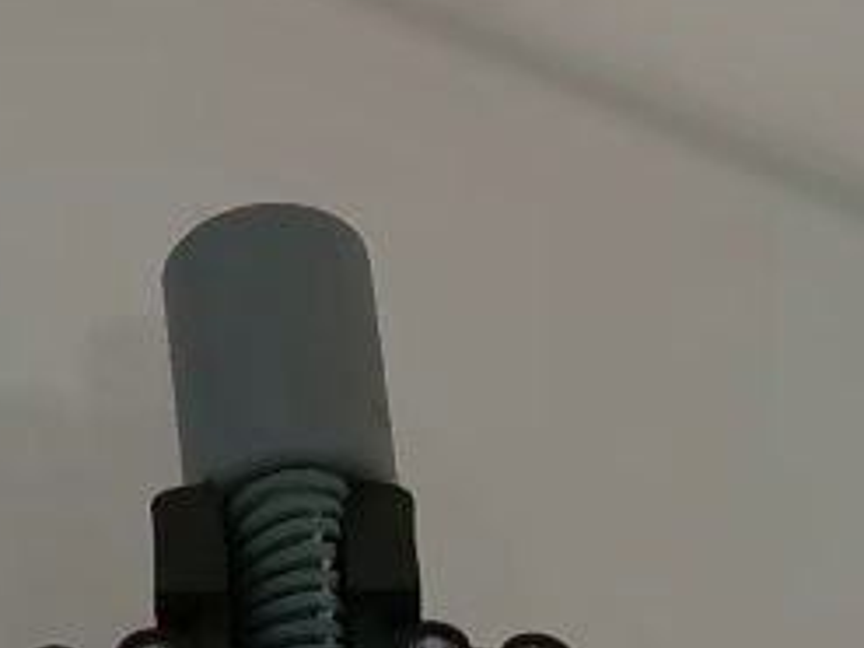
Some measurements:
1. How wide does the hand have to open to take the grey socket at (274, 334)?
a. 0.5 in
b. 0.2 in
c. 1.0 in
c
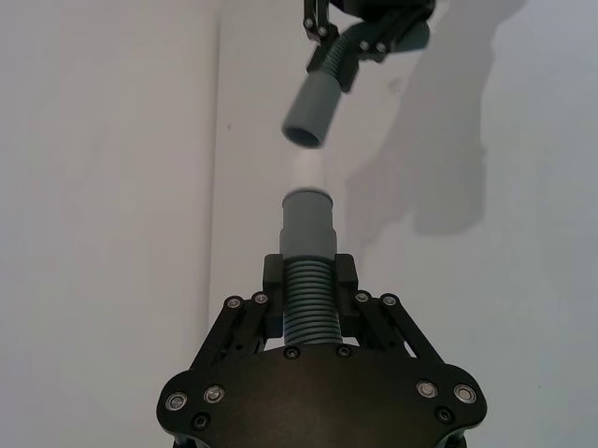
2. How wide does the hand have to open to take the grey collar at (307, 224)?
0.9 in
